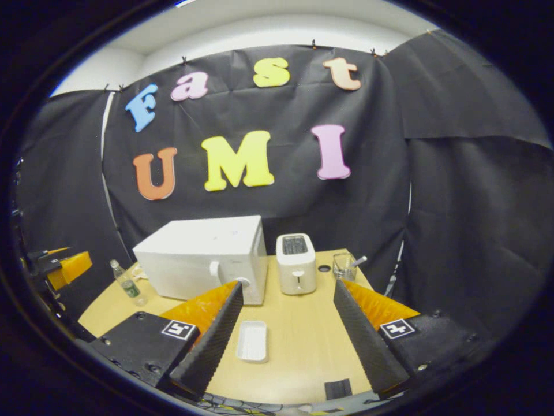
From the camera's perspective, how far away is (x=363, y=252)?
0.946 metres

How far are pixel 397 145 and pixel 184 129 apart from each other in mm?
1145

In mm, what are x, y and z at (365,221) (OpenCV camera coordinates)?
(468, 76, 901)

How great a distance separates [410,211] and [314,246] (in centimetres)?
60.6

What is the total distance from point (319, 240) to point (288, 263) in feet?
1.457

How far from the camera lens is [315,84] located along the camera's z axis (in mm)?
754

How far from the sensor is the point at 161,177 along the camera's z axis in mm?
866

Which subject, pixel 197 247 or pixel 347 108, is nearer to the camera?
pixel 197 247

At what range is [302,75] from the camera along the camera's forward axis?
2.444 ft

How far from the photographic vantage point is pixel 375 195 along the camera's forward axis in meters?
0.867

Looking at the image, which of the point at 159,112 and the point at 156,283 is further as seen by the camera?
the point at 159,112

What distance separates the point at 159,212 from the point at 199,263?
67.1cm

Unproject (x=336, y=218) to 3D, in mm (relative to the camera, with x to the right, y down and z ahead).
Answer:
(298, 57, 901)

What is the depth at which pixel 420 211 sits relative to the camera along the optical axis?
771mm

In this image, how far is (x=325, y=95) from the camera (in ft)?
2.511

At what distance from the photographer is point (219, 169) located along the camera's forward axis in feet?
2.906

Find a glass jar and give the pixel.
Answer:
(344, 266)

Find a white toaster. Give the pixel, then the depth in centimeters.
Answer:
(295, 263), 52.4 centimeters

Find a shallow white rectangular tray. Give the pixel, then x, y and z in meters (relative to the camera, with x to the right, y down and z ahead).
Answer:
(252, 341), at (-0.067, 0.388, 0.356)
